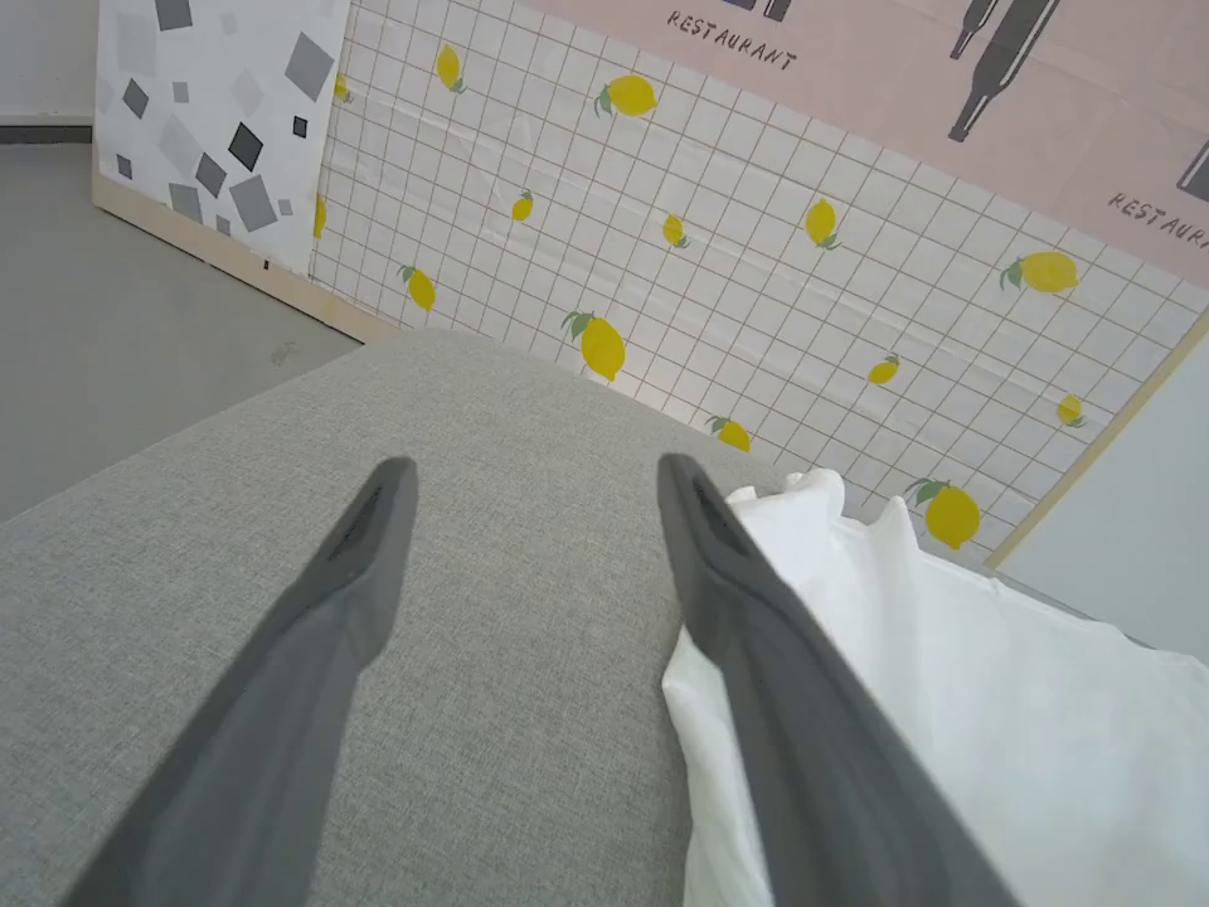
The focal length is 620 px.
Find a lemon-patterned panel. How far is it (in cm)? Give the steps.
Position in the image: (787, 253)
Edges: (332, 106), (1102, 430)
Size in the image = sqrt((1102 - 332)**2 + (430 - 106)**2) = 835 px
Real size ~ 126.7 cm
Distance from the camera = focal length * real size / size in the image = 620 * 126.7 / 835 = 94.1 cm
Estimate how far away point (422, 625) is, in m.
0.257
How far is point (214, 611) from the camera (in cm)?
23.5
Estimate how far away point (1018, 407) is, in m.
0.850
